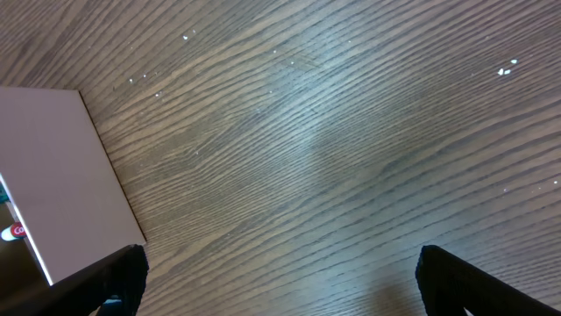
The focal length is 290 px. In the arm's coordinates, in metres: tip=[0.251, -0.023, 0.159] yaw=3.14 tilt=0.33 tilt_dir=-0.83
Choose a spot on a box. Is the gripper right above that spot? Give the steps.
Box: pixel (61, 175)
Spot straight below the gripper: (321, 162)
Error right in the picture: about -0.231 m
Error up in the picture: about -0.014 m
Picture right, in the arm's axes = (cos(yaw), sin(yaw)) = (cos(3.14), sin(3.14)) = (-1.000, 0.002)
Picture up, in the arm's axes = (-sin(yaw), cos(yaw)) = (-0.002, -1.000)
Move = error right * picture right + error up * picture up = -0.231 * (-1.000, 0.002) + (-0.014) * (-0.002, -1.000) = (0.231, 0.014) m
Goal = tip + move = (0.251, -0.023) + (0.231, 0.014) = (0.482, -0.009) m
Distance to move = sqrt(0.231^2 + 0.014^2) = 0.231 m
Lined up (within 0.02 m)? 0.231 >= 0.02, so no
